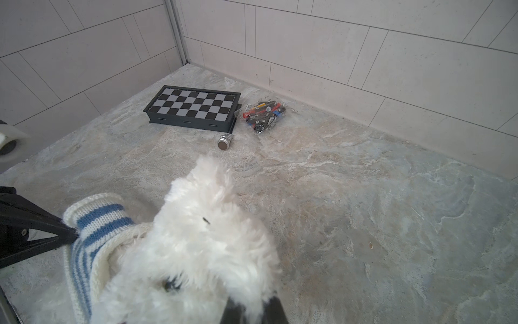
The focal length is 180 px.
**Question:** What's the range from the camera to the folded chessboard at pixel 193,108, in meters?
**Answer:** Looking through the camera, the folded chessboard at pixel 193,108 is about 0.503 m away.

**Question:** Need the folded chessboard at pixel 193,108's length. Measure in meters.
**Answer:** In real life, the folded chessboard at pixel 193,108 is about 0.249 m long.

